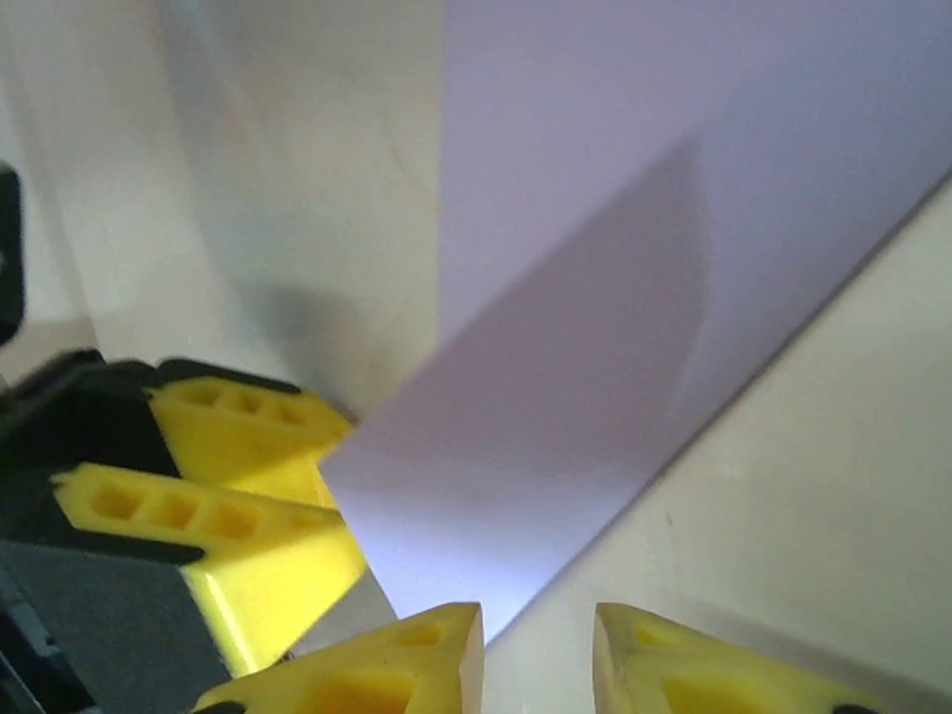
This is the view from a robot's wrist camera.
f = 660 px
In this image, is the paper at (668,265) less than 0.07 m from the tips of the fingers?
yes
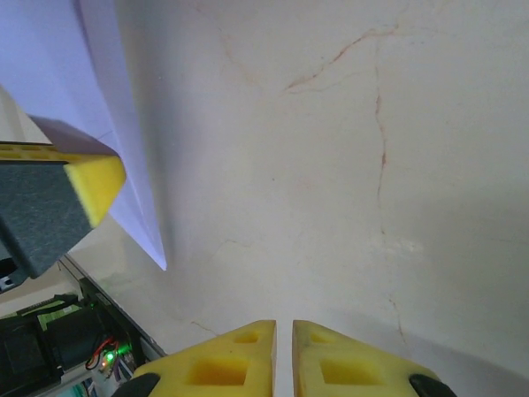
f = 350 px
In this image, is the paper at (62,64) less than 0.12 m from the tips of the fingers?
no
